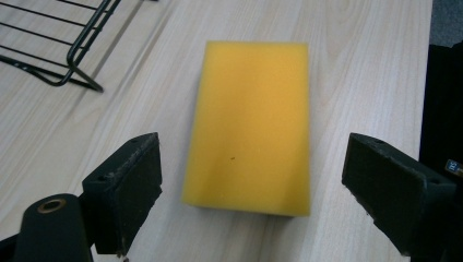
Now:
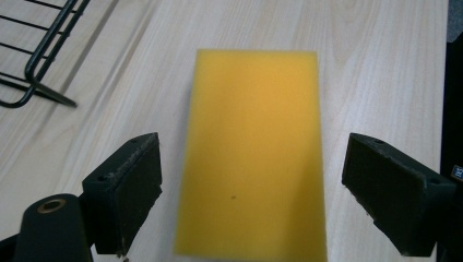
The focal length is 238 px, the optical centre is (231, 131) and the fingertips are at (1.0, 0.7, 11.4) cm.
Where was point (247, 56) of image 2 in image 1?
[248, 47]
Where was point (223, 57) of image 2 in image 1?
[228, 47]
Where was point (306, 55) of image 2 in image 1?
[298, 45]
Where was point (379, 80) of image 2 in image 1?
[367, 71]
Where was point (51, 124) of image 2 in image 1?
[81, 106]
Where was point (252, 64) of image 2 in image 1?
[252, 55]
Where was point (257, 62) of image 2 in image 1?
[256, 52]
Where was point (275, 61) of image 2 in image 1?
[272, 51]
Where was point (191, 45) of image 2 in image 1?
[202, 41]
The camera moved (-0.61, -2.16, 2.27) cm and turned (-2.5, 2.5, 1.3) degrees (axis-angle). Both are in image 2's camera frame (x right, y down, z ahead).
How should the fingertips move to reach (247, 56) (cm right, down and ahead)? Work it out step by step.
Match in image 1: (248, 47)
Lens distortion: small
Corrected for the turn = (248, 47) rotated by (2.5, -2.5, -1.3) degrees = (236, 35)
Shift in y = 35 - 56 = -21 px
Pixels from centre = 35 - 131 = -96 px
Depth = (focal length · move down - pixels from centre · move ahead) / shift = (238 · (-2.16) - (-96) · 2.27) / (-21) = (-514.08 - (-217.92)) / (-21) = -296.16 / (-21) = 14.1 cm
Right of the camera = (x - centre x) · depth / focal length = (247 - 231) · 14.1 / 238 = 0.9 cm
Down from the camera = (y - centre y) · depth / focal length = (56 - 131) · 14.1 / 238 = -4.4 cm
Offset = (right, down, depth) - fingertips = (0.9, -4.4, 14.1) - (1.0, 0.7, 11.4) = (-0.1, -5.1, 2.7) cm
Would closing now pinch that exact spot? no
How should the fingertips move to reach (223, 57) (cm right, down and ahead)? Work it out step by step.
Match in image 1: (228, 47)
Lens distortion: small
Corrected for the turn = (228, 47) rotated by (2.5, -2.5, -1.3) degrees = (215, 35)
Shift in y = 35 - 57 = -22 px
Pixels from centre = 35 - 131 = -96 px
Depth = (focal length · move down - pixels from centre · move ahead) / shift = (238 · (-2.16) - (-96) · 2.27) / (-22) = (-514.08 - (-217.92)) / (-22) = -296.16 / (-22) = 13.5 cm
Right of the camera = (x - centre x) · depth / focal length = (223 - 231) · 13.5 / 238 = -0.5 cm
Down from the camera = (y - centre y) · depth / focal length = (57 - 131) · 13.5 / 238 = -4.2 cm
Offset = (right, down, depth) - fingertips = (-0.5, -4.2, 13.5) - (1.0, 0.7, 11.4) = (-1.5, -4.9, 2.1) cm
Would closing now pinch that exact spot? no
